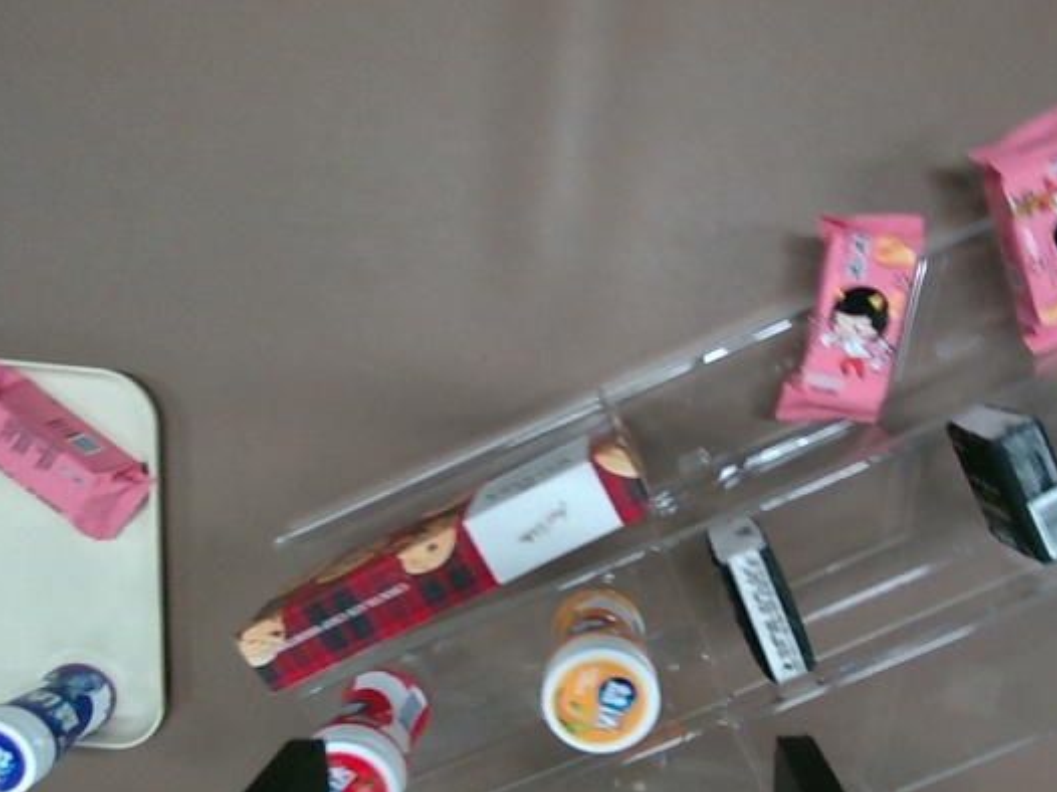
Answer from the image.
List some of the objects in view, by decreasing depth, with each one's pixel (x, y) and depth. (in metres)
pink snack package: [859, 314]; 0.427 m
red plaid cookie box: [543, 509]; 0.401 m
orange white bottle: [599, 690]; 0.358 m

